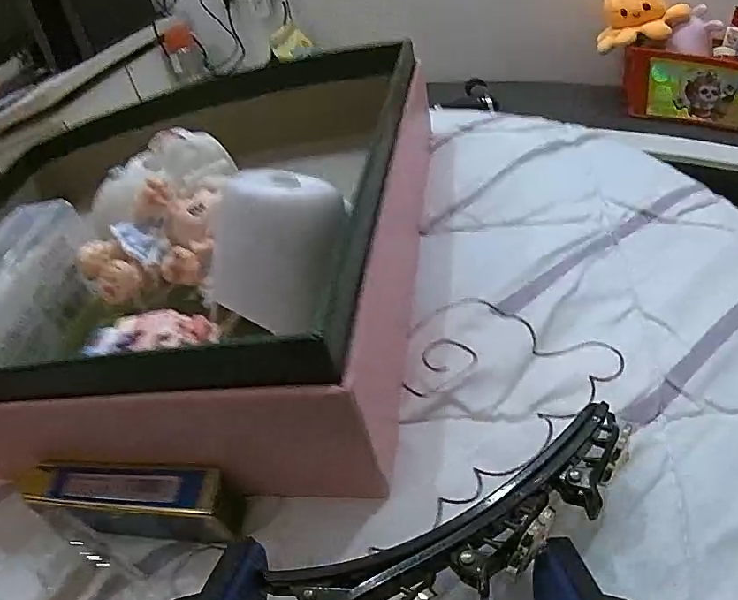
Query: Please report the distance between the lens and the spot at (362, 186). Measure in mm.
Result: Around 153 millimetres
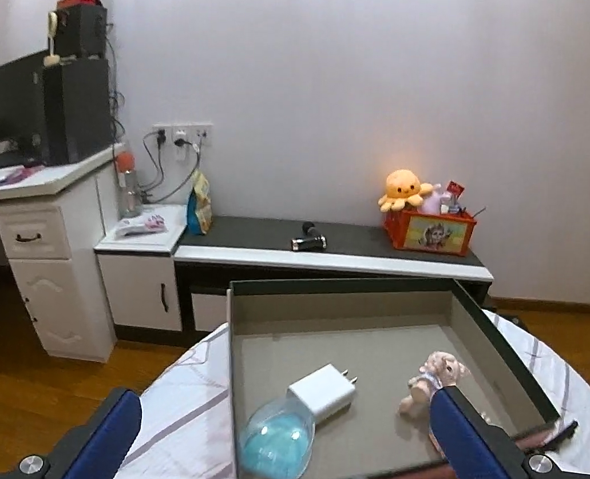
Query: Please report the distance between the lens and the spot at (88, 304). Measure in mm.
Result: Around 1067 millimetres
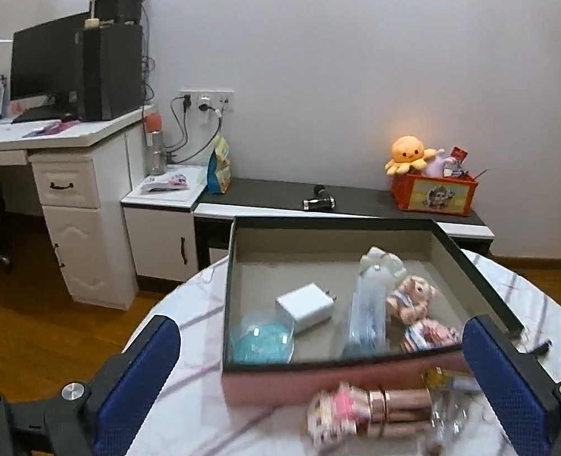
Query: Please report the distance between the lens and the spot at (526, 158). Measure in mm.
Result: Around 1359 millimetres
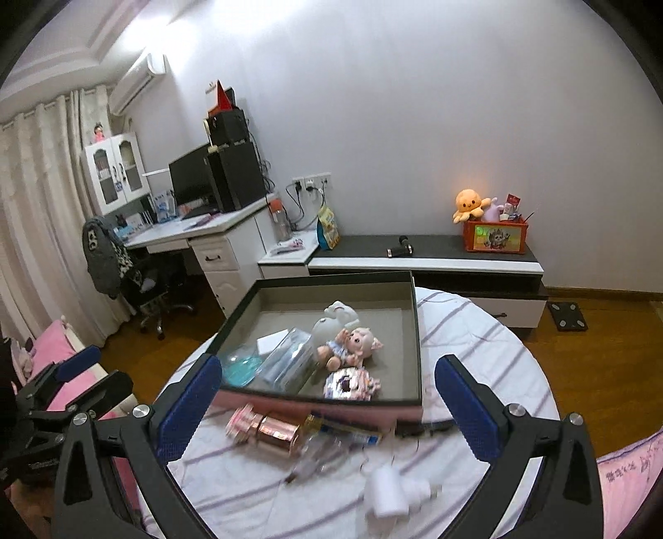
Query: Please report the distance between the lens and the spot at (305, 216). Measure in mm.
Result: Around 1545 millimetres
